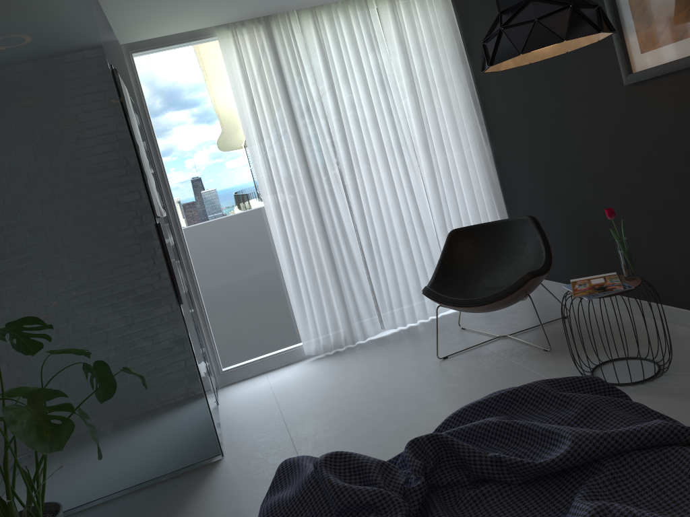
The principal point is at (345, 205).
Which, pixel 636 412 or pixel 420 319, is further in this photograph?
pixel 420 319

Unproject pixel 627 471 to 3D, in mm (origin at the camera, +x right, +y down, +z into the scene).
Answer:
(560, 528, 1179)

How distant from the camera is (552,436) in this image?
128 centimetres

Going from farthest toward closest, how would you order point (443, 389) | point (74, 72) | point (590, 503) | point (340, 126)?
1. point (340, 126)
2. point (443, 389)
3. point (74, 72)
4. point (590, 503)

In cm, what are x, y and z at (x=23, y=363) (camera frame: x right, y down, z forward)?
(-156, 76, 288)

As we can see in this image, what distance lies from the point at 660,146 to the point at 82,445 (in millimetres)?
3266

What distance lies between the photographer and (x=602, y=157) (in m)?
3.48

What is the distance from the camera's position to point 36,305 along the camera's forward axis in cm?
290

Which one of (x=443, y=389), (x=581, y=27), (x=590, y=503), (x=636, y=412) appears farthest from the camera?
(x=443, y=389)

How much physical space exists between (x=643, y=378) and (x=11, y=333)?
280cm

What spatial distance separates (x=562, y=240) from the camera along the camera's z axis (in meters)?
4.10

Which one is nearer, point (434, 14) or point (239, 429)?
point (239, 429)

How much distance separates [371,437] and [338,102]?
94.4 inches

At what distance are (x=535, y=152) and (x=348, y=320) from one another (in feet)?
5.90

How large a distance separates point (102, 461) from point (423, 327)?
2.34 meters

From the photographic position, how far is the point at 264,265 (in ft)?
14.5

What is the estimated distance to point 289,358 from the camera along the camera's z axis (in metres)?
4.40

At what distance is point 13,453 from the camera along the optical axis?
220cm

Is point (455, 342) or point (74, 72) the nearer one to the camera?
point (74, 72)

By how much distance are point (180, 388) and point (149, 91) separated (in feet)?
7.11

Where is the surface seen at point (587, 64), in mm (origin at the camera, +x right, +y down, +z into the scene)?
(1379, -801, 3389)

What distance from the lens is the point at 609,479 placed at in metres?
1.17

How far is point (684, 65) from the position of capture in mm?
2717
